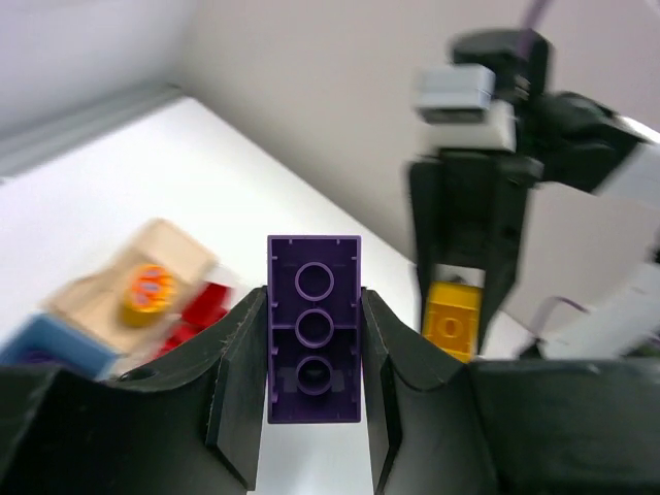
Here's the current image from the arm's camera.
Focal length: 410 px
Q1. What is the distance between the point at (73, 137) and the purple brick seen at (316, 340), measured point to point? Measure in cm.
A1. 57.3 cm.

Q2. What is the distance between the point at (200, 167) and the point at (76, 260), measured point to point? Measure in cm.
A2. 26.5 cm.

Q3. What is the distance between the point at (360, 225) and the point at (336, 144), measured point to point? Measure in cm.
A3. 16.8 cm.

Q4. What is the distance between the point at (236, 276) and the point at (298, 330), measured point to point? Measure in cm.
A4. 44.1 cm.

Q5. Please verify whether the lens is less than 33 cm from the purple brick seen at (316, 340). Return a boolean.
A5. True

Q6. Find out if the point at (200, 167) is farther than 30 cm from the camera
Return a boolean.
A6. True

Q7. Who's farther from the camera here, the point at (298, 330) or the point at (73, 137)?
A7. The point at (73, 137).

